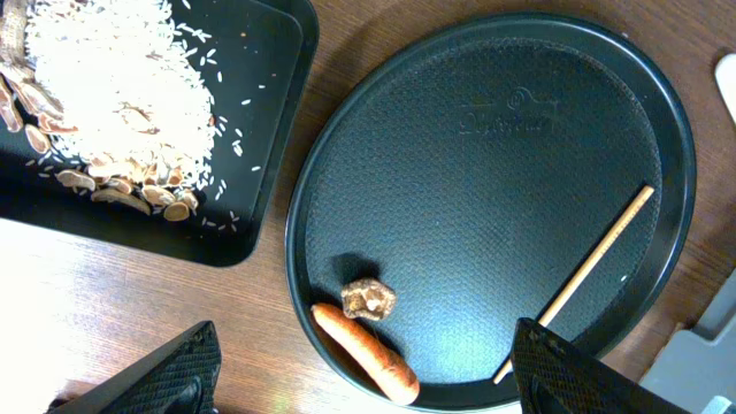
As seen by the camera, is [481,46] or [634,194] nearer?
[481,46]

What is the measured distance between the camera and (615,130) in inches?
12.53

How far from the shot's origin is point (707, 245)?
1.248 feet

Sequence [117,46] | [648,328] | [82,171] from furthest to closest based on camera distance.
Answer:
[648,328], [82,171], [117,46]

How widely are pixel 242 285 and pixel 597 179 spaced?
1.061 feet

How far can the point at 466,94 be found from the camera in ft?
0.94

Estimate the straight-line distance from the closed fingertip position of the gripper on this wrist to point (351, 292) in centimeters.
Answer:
22.4

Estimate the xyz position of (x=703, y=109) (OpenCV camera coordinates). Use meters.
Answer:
(0.298, -0.087, 0.330)

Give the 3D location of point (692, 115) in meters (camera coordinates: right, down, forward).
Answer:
(0.290, -0.082, 0.330)

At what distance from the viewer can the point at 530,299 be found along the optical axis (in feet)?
1.19

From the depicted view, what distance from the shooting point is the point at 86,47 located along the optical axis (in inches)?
9.12

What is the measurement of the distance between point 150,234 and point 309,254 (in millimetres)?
118

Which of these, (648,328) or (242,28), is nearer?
(242,28)

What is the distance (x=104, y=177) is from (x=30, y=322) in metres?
0.14

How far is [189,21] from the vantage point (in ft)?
0.80

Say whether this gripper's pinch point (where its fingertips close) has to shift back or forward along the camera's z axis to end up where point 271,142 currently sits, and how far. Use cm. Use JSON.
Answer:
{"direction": "forward", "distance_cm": 18.1}

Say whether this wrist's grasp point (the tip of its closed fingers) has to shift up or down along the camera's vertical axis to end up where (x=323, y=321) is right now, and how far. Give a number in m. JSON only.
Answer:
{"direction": "down", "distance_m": 0.062}

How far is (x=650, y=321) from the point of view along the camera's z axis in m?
0.40

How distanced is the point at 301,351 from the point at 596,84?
342mm

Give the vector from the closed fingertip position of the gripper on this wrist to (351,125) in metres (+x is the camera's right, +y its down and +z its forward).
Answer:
(-0.012, -0.095, 0.187)

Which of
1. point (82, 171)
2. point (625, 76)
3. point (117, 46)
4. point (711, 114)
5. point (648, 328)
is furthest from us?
point (648, 328)

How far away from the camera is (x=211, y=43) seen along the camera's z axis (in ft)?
0.82

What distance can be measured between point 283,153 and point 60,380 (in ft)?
0.91

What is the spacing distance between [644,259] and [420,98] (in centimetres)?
28.0

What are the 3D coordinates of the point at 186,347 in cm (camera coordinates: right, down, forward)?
(-3.9, 3.0, 7.9)

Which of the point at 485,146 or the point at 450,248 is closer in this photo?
the point at 485,146

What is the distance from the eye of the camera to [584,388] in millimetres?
65
